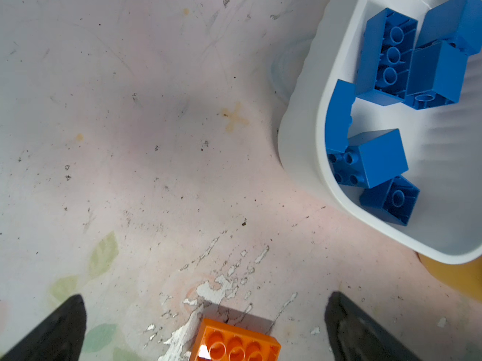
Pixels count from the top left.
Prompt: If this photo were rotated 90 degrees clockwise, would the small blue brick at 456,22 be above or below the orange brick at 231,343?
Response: below

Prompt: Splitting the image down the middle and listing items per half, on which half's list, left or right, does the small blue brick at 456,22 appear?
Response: right

